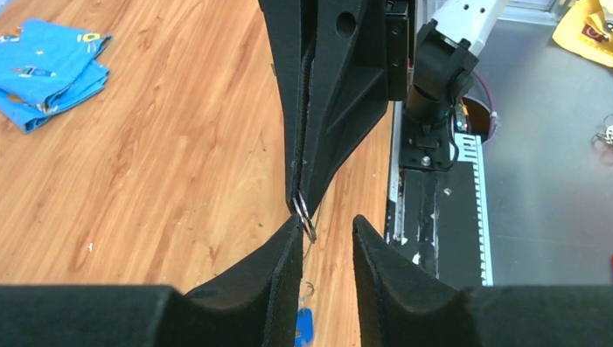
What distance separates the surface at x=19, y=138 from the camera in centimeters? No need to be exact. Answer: 56
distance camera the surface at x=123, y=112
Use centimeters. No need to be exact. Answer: 58
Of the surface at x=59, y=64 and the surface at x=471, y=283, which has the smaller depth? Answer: surface at x=471, y=283
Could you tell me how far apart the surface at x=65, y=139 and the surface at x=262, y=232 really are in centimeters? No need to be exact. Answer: 32
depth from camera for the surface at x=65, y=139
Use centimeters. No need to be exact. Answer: 55
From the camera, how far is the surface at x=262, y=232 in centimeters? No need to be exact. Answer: 48
